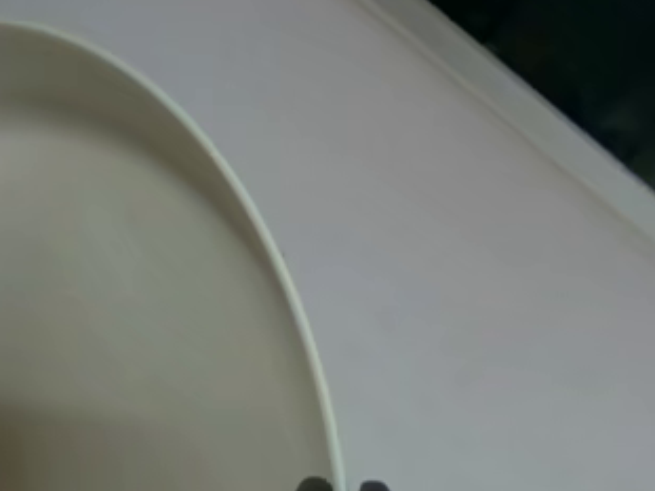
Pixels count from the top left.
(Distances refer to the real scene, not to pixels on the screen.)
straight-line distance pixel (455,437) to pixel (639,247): 20.2 centimetres.
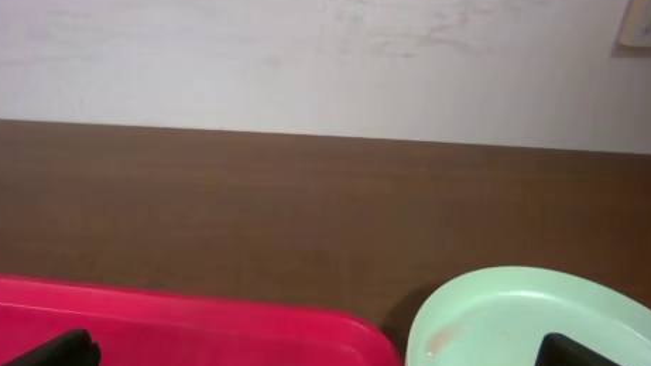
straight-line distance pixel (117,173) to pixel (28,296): 21.0 centimetres.
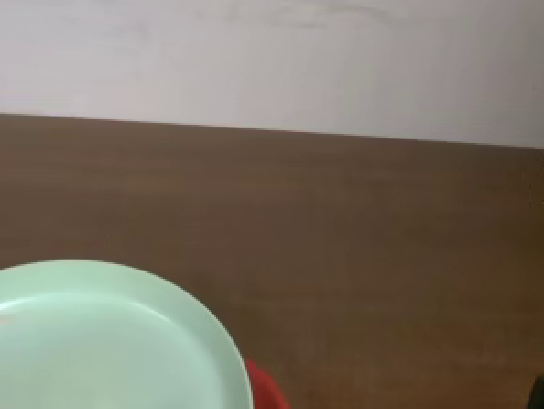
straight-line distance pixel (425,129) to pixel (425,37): 10.0 centimetres.
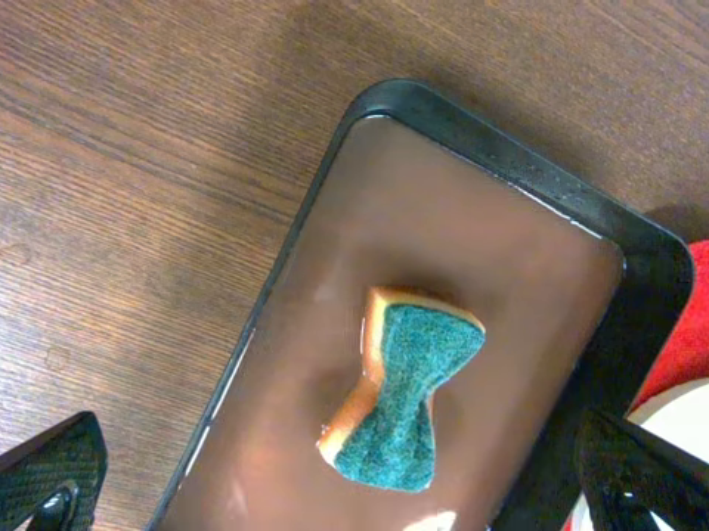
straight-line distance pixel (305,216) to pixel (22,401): 15.8 centimetres.
